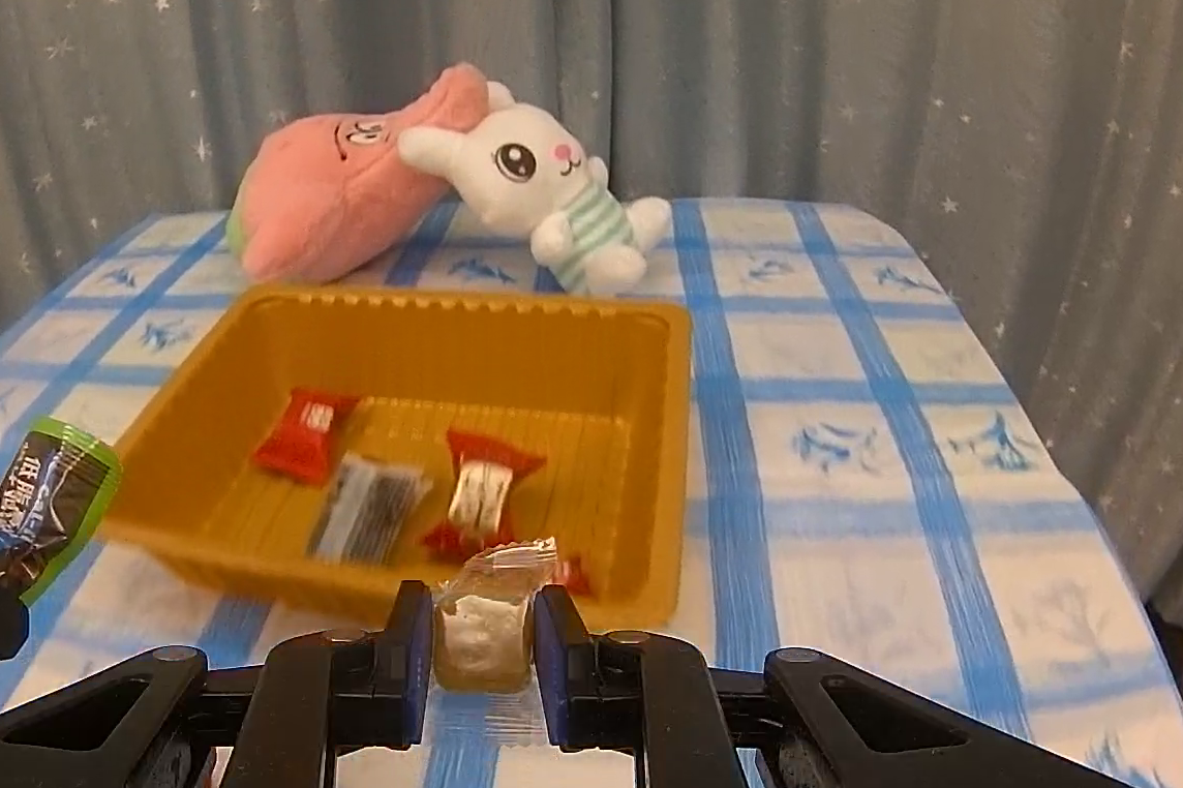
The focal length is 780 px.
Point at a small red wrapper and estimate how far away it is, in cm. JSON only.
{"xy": [297, 451], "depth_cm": 42.6}
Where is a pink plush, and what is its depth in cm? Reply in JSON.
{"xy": [326, 194], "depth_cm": 54.9}
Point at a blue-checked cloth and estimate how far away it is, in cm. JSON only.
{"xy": [877, 507], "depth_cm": 37.3}
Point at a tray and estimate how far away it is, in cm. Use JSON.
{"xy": [584, 386], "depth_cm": 44.1}
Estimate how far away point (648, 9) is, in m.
0.662
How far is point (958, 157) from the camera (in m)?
0.690
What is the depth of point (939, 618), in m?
0.312
